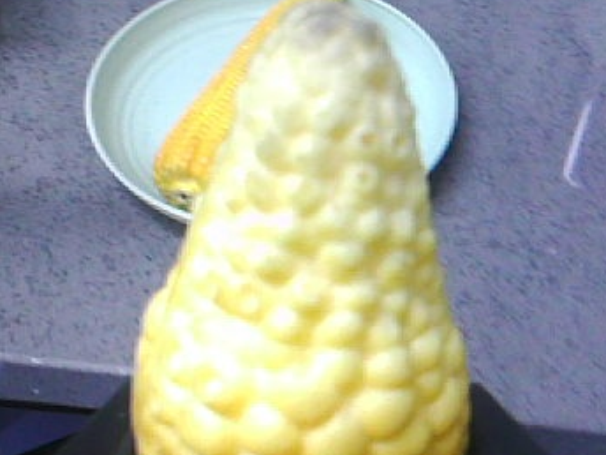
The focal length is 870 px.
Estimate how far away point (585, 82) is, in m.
0.505
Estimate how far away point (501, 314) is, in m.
0.407
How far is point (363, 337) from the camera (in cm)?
8.7
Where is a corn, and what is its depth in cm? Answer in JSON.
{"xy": [300, 413], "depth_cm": 8.6}
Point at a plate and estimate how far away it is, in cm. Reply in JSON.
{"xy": [159, 60], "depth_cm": 50.5}
